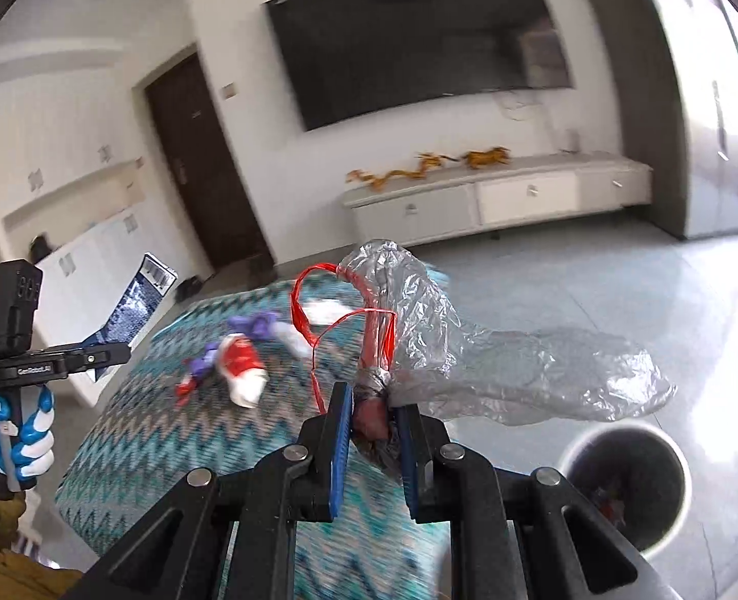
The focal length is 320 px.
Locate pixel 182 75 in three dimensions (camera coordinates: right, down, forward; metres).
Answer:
(-1.529, -1.866, 1.762)

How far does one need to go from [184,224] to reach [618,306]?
3.084m

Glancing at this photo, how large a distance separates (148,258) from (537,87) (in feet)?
6.229

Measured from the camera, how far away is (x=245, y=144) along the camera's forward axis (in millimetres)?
1596

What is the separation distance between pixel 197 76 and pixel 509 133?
2349 millimetres

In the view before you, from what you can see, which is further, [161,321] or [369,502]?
[161,321]

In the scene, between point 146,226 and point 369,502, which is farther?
point 146,226

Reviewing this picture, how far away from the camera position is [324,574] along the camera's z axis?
169mm

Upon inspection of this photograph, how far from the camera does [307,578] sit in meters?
0.167

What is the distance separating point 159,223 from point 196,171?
1.755 ft

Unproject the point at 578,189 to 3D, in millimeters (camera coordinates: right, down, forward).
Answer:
(1094, -590, 1314)

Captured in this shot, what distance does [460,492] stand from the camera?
61 millimetres

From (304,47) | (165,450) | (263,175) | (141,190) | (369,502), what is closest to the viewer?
(369,502)

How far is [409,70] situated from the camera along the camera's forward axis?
1.293m

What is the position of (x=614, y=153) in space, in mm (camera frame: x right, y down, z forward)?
(1561, -960, 1394)

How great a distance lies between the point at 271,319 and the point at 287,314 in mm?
61

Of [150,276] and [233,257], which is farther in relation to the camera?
[233,257]

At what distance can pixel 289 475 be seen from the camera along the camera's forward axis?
6.8cm

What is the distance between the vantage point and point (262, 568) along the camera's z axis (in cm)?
4.0

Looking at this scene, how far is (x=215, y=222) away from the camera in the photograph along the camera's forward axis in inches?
97.13

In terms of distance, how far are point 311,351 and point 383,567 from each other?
28.4cm

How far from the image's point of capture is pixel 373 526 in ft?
0.648

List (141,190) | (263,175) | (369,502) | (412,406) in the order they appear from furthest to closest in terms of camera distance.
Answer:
(141,190) → (263,175) → (369,502) → (412,406)
